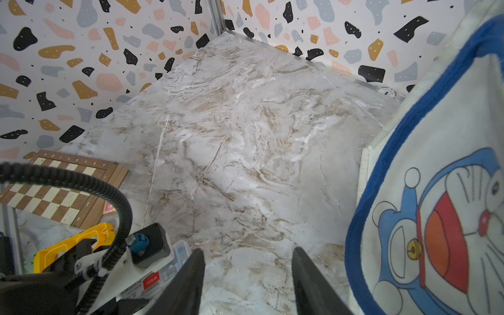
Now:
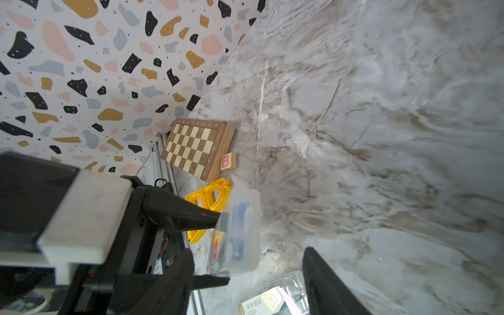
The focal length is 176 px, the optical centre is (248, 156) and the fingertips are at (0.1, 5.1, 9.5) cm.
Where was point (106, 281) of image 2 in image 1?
out of view
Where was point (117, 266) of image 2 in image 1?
out of view
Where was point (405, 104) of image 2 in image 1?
[254, 165]
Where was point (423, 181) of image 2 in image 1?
[260, 213]
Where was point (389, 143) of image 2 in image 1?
[246, 189]
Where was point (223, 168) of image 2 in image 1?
[106, 211]
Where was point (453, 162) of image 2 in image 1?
[273, 201]
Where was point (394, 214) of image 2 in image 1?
[246, 236]
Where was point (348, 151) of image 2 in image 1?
[223, 194]
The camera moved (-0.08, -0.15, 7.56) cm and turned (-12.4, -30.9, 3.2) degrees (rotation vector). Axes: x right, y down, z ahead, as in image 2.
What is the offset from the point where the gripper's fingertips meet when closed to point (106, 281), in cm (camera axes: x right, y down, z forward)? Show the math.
Match in image 1: out of view, so can't triangulate
Depth: about 10.9 cm
Right of the camera: about -8.8 cm
Down from the camera: about 7.2 cm
Offset = (right, down, depth) - fingertips = (-8.8, 7.2, 10.9) - (0.1, 5.1, 9.5) = (-8.9, 2.1, 1.4) cm
Between the fingers? no
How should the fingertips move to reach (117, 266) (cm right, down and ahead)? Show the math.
Match in image 1: out of view, so can't triangulate
Depth: about 11.4 cm
Right of the camera: about -8.5 cm
Down from the camera: about 6.7 cm
Offset = (right, down, depth) - fingertips = (-8.5, 6.7, 11.4) - (0.1, 5.1, 9.5) = (-8.6, 1.6, 1.9) cm
Between the fingers? no
